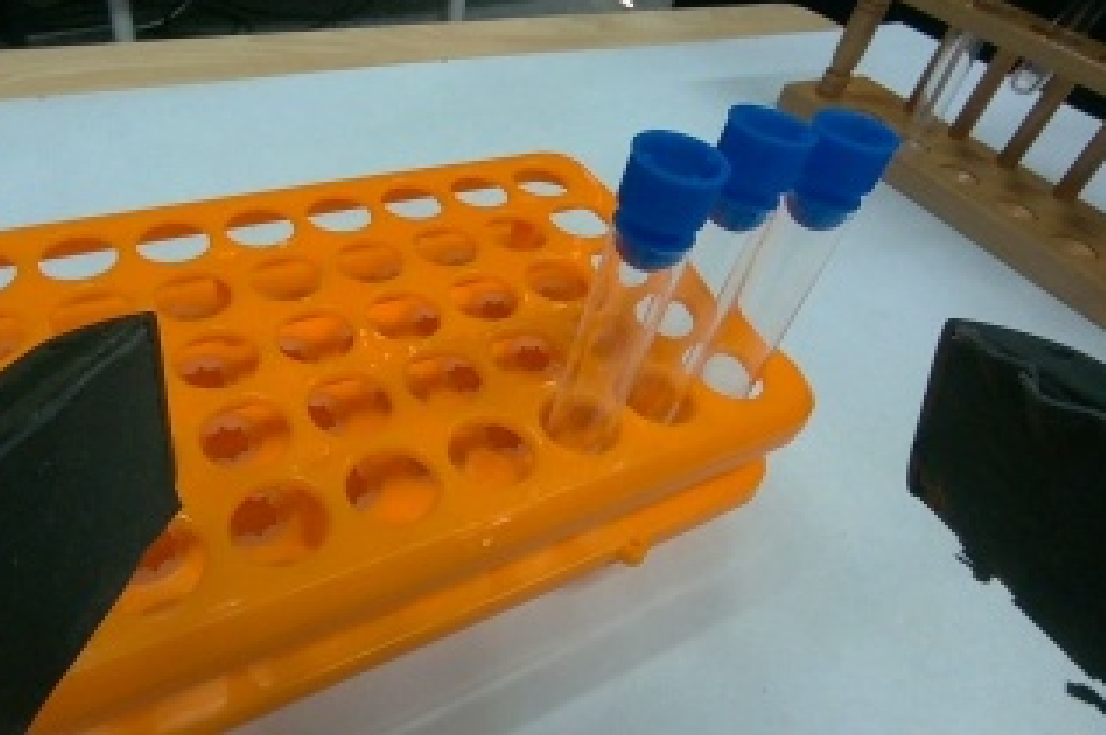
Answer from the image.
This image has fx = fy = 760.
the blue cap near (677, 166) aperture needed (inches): 0.6
